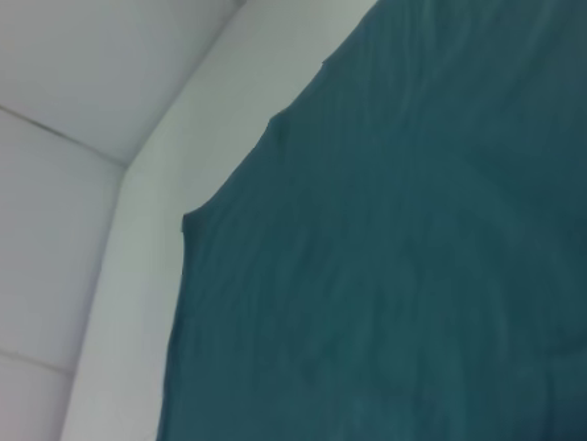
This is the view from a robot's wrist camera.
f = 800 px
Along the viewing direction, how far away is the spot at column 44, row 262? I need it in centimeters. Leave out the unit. 115.5
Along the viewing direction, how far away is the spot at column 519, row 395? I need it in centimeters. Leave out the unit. 34.7
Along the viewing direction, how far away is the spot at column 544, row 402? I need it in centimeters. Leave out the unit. 33.4
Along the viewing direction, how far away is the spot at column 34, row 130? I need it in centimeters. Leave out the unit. 127.2
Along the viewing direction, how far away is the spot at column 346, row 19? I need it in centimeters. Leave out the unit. 71.5
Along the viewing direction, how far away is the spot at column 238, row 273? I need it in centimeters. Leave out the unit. 69.5
